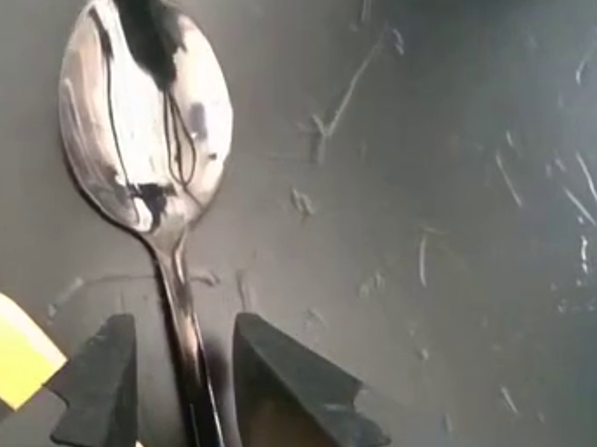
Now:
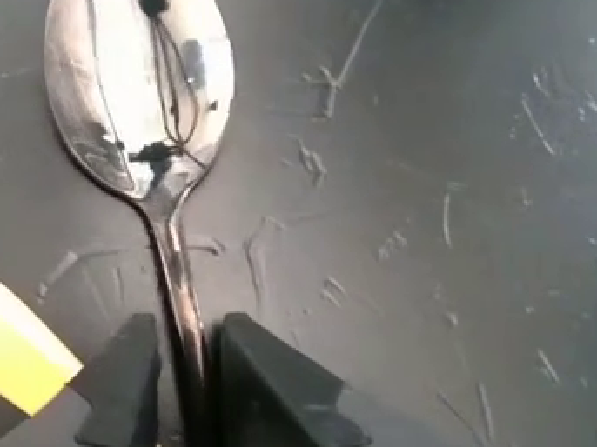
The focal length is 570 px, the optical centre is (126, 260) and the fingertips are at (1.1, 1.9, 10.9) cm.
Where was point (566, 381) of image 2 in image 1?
[525, 415]
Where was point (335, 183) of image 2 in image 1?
[321, 224]
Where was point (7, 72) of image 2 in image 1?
[25, 112]
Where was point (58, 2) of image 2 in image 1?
[76, 56]
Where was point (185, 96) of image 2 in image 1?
[188, 147]
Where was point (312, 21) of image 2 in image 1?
[307, 75]
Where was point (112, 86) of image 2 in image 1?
[123, 132]
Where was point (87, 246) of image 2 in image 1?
[95, 273]
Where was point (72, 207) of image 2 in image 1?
[82, 238]
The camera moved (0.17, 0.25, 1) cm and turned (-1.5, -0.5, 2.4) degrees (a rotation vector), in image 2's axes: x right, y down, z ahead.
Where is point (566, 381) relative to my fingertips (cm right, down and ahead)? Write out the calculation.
In image 1: (525, 415)
Lens distortion: small
Corrected for the turn = (525, 415) rotated by (1.5, 0.5, -2.4) degrees = (536, 383)
Disparity in x = 536 - 566 = -30 px
Pixels from centre = 536 - 126 = 410 px
Depth = (focal length * move right - pixels from centre * move ahead) / disparity = (570 * 0.17 - 410 * 1) / (-30) = (96.9 - 410) / (-30) = -313.1 / (-30) = 10.4 cm
Right of the camera ≈ 8.2 cm
Down from the camera ≈ 2.3 cm
Offset = (right, down, depth) - fingertips = (8.2, 2.3, 10.4) - (1.1, 1.9, 10.9) = (7.1, 0.4, -0.5) cm
Is that point where the fingertips would close? no
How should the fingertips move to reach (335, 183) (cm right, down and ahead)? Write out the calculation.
In image 1: (321, 224)
Lens distortion: small
Corrected for the turn = (321, 224) rotated by (1.5, 0.5, -2.4) degrees = (325, 201)
Disparity in y = 201 - 183 = 18 px
Pixels from centre = 201 - 260 = -59 px
Depth = (focal length * move down - pixels from centre * move ahead) / disparity = (570 * 0.25 - (-59) * 1) / 18 = (142.5 - (-59)) / 18 = 201.5 / 18 = 11.2 cm
Right of the camera = (x - centre x) * depth / focal length = (335 - 126) * 11.2 / 570 = 4.1 cm
Down from the camera = (y - centre y) * depth / focal length = (183 - 260) * 11.2 / 570 = -1.5 cm
Offset = (right, down, depth) - fingertips = (4.1, -1.5, 11.2) - (1.1, 1.9, 10.9) = (3.0, -3.4, 0.3) cm
Is that point where the fingertips would close? no
